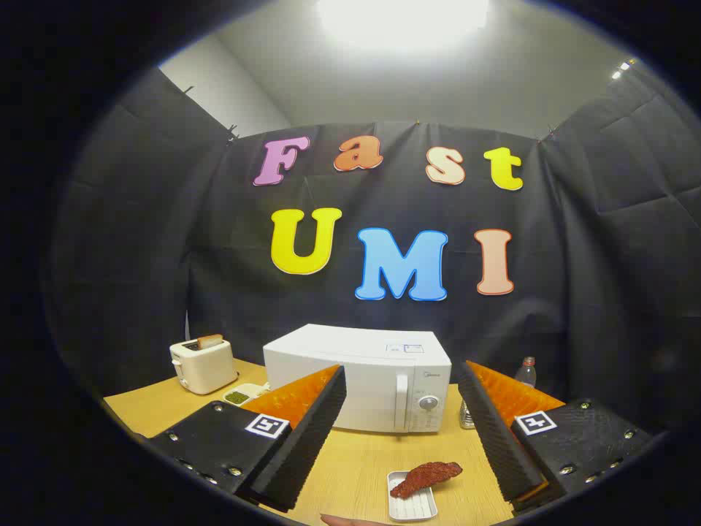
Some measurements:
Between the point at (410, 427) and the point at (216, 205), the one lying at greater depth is the point at (216, 205).
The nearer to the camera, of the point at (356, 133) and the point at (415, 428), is the point at (415, 428).
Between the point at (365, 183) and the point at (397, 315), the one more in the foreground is the point at (397, 315).
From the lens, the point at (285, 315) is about nine hundred thirty-six millimetres away.
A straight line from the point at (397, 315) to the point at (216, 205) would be one thousand one hundred three millimetres long.
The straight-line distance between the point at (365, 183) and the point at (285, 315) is seven hundred sixteen millimetres.
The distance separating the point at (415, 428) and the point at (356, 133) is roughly one thousand three hundred seventy-one millimetres.
